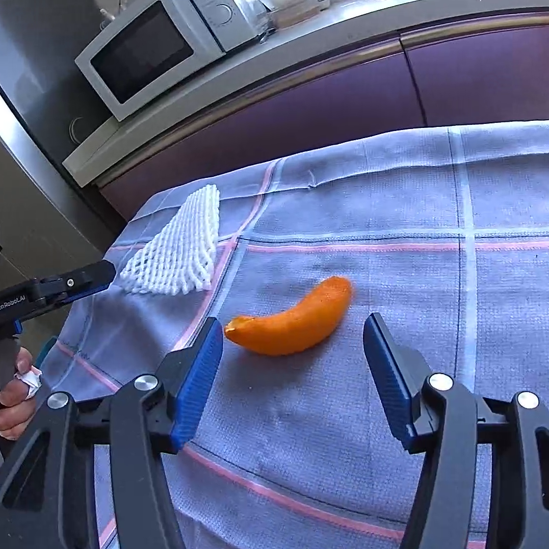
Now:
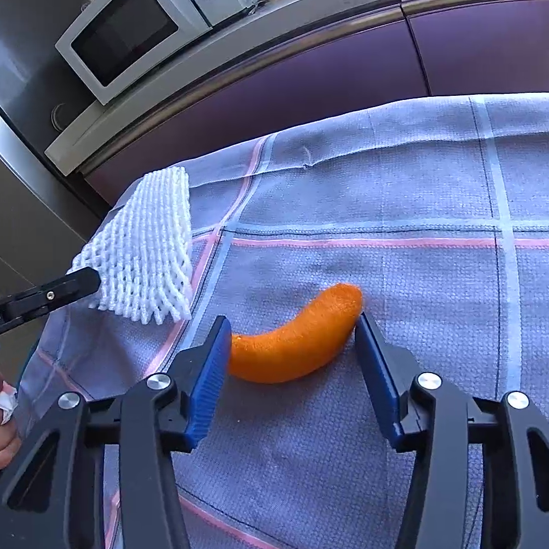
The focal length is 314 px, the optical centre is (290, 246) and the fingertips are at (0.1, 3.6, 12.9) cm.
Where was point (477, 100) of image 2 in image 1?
[454, 130]
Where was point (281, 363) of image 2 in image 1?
[286, 338]
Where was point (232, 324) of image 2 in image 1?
[247, 312]
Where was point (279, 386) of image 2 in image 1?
[285, 357]
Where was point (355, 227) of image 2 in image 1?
[348, 236]
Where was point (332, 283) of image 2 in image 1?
[328, 277]
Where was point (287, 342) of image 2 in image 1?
[292, 322]
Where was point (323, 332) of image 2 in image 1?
[322, 313]
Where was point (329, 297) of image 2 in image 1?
[326, 287]
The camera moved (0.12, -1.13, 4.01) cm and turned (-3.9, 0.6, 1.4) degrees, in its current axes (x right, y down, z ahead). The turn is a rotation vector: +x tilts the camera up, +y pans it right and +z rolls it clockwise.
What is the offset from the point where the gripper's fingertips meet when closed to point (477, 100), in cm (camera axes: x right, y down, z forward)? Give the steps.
Same point in image 1: (454, 130)
Lens distortion: too large to triangulate
Depth ~ 15.9 cm
Right of the camera ~ 12.0 cm
Down from the camera ~ -9.4 cm
Offset = (right, down, depth) - fingertips = (12.0, -9.4, 15.9) - (0.1, 3.6, 12.9) = (11.9, -13.0, 3.0) cm
Between the fingers? no
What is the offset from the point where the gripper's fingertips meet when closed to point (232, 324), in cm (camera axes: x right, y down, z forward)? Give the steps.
Same point in image 1: (247, 312)
Lens distortion: small
Corrected for the turn = (247, 312) rotated by (3.9, -0.6, -1.4) degrees = (246, 291)
Shift in y = 291 - 324 = -33 px
Pixels from centre = 291 - 246 = 45 px
Depth = (focal length * move down - pixels from centre * move ahead) / shift = (314 * (-1.13) - 45 * 4.01) / (-33) = (-354.82 - 180.45) / (-33) = -535.27 / (-33) = 16.2 cm
Right of the camera ~ -3.1 cm
Down from the camera ~ 4.2 cm
Offset = (right, down, depth) - fingertips = (-3.1, 4.2, 16.2) - (0.1, 3.6, 12.9) = (-3.2, 0.6, 3.3) cm
Between the fingers? no
